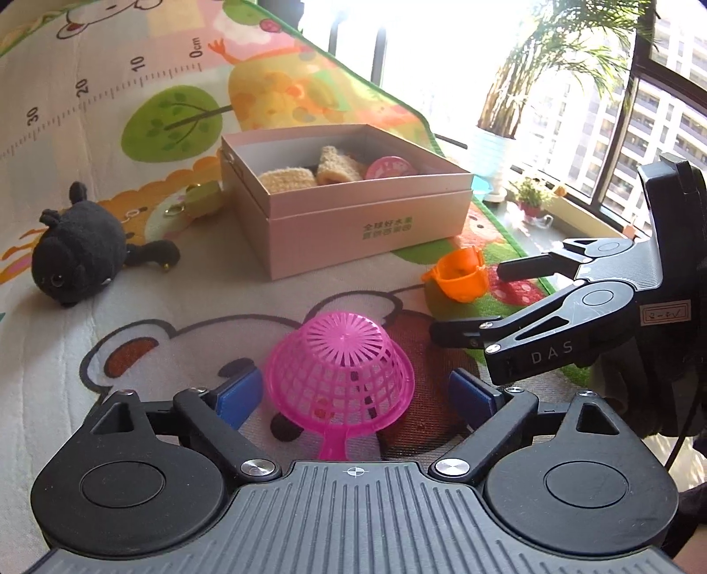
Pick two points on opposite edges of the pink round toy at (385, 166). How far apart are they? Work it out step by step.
True size ~ 4.6 cm
Edge pixels: (367, 168), (411, 165)
Size in the image = sqrt((411 - 367)**2 + (168 - 165)**2) = 44 px
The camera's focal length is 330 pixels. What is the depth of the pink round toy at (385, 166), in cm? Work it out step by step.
Depth = focal length * true size / size in the image = 330 * 4.6 / 44 = 34.5 cm
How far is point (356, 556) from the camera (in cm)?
3.9
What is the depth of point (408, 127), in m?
0.53
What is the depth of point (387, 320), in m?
0.22
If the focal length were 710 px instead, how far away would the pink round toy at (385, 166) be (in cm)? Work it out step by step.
Depth = focal length * true size / size in the image = 710 * 4.6 / 44 = 74.2 cm
